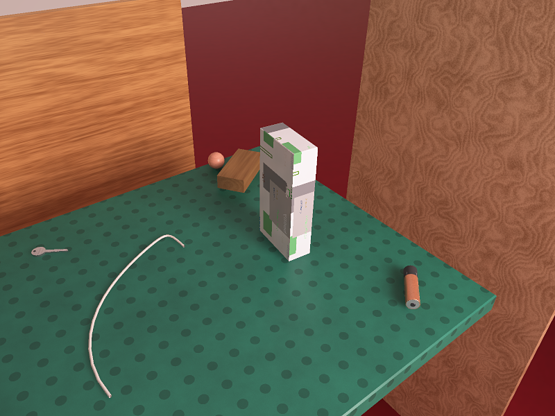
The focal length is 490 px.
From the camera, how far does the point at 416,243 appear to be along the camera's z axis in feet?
3.712

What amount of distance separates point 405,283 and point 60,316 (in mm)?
441

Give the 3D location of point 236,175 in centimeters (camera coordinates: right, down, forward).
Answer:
(-7.1, -5.5, 83.3)

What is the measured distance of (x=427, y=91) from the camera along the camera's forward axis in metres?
0.964

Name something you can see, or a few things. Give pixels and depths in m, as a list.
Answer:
- ball (216, 160): 0.878 m
- battery (411, 287): 0.632 m
- box (286, 189): 0.635 m
- block (239, 170): 0.846 m

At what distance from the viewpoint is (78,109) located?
3.367ft

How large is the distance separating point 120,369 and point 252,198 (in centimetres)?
36.7

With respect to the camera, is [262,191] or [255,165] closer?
[262,191]

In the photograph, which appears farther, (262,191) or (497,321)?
(497,321)

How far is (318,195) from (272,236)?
15.5 cm

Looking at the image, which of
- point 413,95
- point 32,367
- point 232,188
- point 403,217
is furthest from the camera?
point 403,217

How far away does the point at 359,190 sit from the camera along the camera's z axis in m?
1.226

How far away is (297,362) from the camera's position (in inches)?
21.81

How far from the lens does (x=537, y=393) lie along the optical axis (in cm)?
149.8

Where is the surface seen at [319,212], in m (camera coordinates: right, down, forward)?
(0.068, 0.007, 0.793)

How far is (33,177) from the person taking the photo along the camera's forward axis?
103.5 centimetres

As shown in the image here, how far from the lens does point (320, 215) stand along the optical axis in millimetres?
786

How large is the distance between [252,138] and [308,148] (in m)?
2.261
